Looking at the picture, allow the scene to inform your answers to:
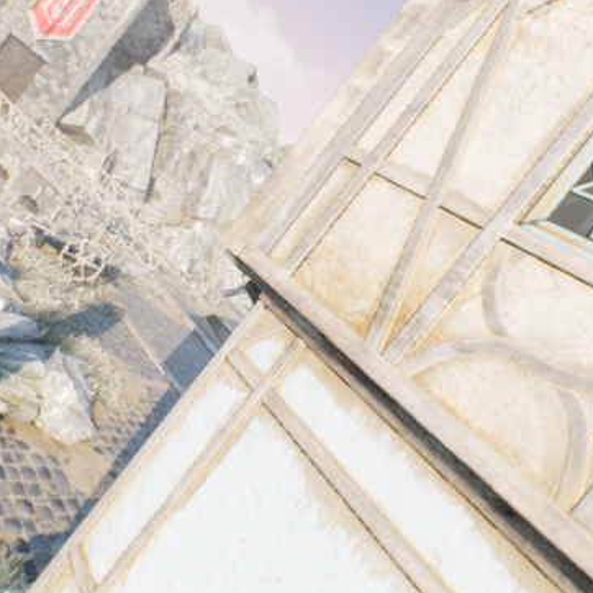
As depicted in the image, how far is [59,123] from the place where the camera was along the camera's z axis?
108 feet

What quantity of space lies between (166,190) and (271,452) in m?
38.1

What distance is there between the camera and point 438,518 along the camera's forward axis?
9.06ft

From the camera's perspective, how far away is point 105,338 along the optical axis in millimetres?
11914

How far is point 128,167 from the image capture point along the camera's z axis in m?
36.8

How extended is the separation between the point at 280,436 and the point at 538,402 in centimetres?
144

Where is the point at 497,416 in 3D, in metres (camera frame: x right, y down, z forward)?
(0.88, 0.52, 2.59)

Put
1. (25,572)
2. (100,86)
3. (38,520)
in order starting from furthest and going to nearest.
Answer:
(100,86)
(38,520)
(25,572)

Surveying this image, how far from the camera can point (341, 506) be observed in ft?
9.84

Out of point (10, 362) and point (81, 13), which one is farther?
point (81, 13)

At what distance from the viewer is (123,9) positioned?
100ft

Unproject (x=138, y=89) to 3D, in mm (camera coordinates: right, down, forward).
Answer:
(-11895, -15543, 36514)

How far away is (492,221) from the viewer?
2838mm

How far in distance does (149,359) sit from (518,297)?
11.3m

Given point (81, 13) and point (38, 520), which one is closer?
point (38, 520)

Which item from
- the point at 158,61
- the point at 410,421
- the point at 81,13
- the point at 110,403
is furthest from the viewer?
the point at 158,61

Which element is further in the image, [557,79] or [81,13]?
[81,13]

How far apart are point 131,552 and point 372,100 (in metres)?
3.37

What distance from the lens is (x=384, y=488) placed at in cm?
292

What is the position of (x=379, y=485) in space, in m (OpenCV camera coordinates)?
(0.40, 0.96, 2.94)

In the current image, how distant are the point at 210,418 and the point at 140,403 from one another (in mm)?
7459

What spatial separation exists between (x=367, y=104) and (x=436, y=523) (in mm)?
2498

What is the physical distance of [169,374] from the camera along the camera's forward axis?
42.0ft
